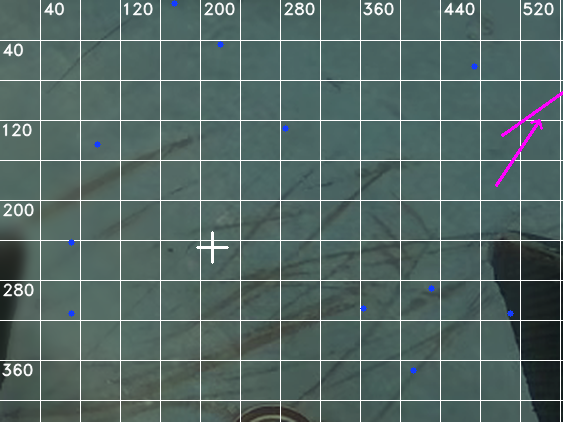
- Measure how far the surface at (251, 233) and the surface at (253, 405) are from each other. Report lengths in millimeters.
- 36 mm
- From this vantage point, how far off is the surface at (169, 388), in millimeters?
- 127 mm
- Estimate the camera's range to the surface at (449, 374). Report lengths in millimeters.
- 142 mm
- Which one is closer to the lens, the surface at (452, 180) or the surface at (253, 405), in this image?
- The surface at (253, 405)
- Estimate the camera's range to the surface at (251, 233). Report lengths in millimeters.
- 146 mm
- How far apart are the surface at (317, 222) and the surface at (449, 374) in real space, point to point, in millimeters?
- 40 mm
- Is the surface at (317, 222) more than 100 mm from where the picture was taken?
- Yes
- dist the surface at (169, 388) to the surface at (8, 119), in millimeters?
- 69 mm
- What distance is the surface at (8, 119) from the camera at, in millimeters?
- 145 mm
